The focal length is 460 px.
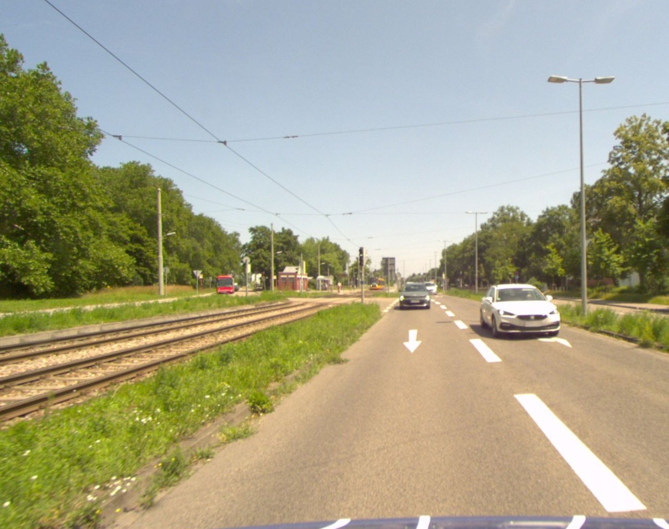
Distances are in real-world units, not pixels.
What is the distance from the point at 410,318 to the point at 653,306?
1735 centimetres

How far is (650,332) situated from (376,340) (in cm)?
746

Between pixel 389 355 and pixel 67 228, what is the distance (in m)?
39.7

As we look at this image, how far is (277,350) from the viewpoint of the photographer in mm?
9580

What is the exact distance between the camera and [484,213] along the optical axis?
148 ft

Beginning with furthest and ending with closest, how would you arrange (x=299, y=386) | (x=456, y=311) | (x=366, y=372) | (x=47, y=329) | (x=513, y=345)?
(x=456, y=311) > (x=47, y=329) > (x=513, y=345) > (x=366, y=372) > (x=299, y=386)

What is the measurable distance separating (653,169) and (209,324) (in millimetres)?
41993

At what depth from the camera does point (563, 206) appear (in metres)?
64.2

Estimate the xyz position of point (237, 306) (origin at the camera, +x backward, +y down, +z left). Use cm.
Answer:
(-2871, 259, 530)

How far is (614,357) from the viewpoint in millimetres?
8821

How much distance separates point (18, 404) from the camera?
24.1 ft

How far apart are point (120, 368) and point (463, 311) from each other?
18.3 meters

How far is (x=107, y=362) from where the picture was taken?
9980mm

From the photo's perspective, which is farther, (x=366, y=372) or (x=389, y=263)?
(x=389, y=263)

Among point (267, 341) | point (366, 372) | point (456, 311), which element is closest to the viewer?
point (366, 372)

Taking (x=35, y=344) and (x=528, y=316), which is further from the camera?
(x=35, y=344)

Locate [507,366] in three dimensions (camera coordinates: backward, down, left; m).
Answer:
(-8.40, 2.00, -3.45)

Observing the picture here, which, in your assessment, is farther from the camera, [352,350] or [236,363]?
[352,350]

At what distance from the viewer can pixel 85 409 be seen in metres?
6.67

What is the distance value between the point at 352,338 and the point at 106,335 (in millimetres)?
7398

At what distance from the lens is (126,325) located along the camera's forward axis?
1751 cm

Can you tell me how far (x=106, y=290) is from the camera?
4984cm

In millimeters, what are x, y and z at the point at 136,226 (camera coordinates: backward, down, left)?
(-79565, -5573, 29330)
